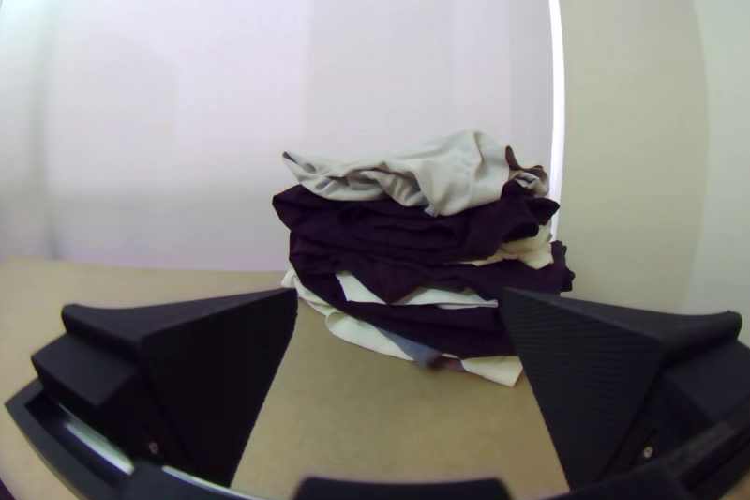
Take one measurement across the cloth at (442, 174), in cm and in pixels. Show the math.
Physical size ≈ 23.1 cm
Endpoints: (309, 190), (518, 165)
Size in the image = √((518 − 309)² + (190 − 165)²) = 210 px
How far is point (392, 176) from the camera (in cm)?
31.1
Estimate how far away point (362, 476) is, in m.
0.167
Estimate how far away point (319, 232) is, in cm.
35.9
